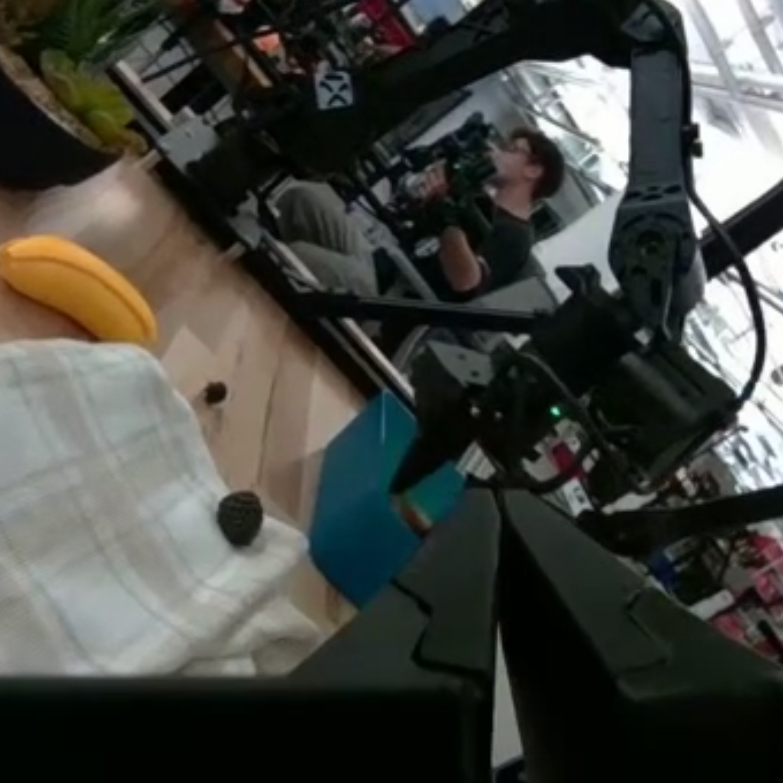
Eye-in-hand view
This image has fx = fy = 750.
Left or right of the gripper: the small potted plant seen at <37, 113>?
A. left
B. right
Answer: A
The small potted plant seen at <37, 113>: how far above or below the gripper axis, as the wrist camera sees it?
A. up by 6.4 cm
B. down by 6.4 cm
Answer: A
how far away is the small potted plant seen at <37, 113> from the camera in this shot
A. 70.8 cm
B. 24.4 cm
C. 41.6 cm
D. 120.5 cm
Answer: C
